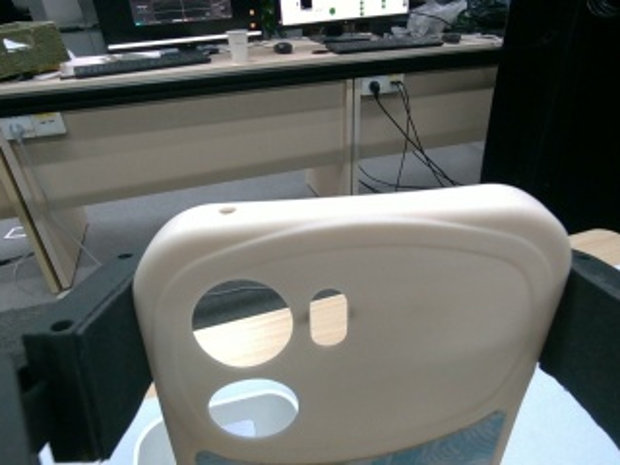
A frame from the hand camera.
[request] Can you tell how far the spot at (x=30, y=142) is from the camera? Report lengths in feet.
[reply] 4 ft or so.
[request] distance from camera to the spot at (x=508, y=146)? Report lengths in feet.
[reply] The depth is 4 ft.
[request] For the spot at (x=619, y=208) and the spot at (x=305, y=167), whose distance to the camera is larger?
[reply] Farther: the spot at (x=305, y=167)
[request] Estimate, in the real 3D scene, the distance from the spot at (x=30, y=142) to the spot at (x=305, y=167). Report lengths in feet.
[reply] roughly 3 ft
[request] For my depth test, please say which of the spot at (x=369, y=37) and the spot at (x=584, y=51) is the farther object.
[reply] It's the spot at (x=369, y=37).
